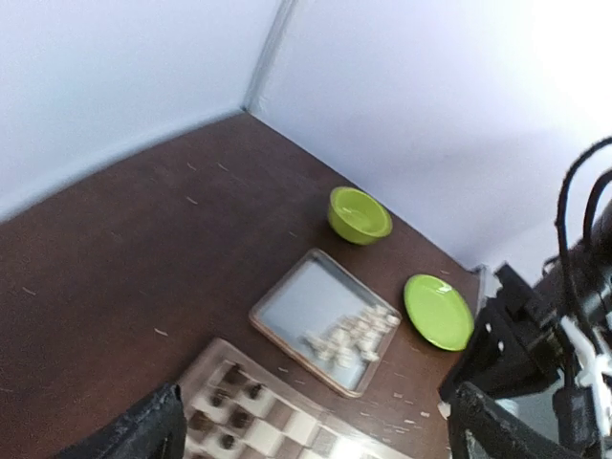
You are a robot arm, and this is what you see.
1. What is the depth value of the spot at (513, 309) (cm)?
18.8
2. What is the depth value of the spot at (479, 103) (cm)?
56.1
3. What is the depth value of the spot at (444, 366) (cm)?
44.7
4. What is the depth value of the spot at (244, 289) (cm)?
41.8
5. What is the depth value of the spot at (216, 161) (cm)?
56.6
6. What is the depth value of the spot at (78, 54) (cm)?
29.9
